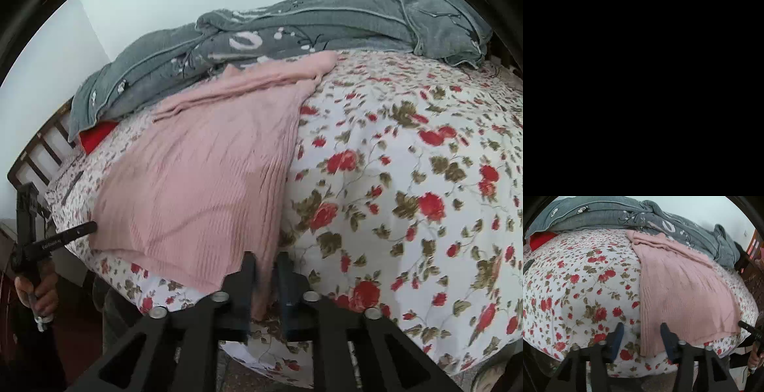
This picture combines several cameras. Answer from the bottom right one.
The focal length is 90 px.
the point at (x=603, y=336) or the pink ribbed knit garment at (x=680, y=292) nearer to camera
The point at (x=603, y=336).

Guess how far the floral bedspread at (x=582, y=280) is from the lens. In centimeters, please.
Depth: 13.4 centimeters.

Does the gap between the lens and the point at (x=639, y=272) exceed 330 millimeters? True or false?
False.

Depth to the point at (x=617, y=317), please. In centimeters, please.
It's about 12.1 centimeters away.

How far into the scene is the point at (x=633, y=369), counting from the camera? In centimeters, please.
Looks like 9.7 centimeters.

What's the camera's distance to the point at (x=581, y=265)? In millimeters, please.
It's 153 millimeters away.

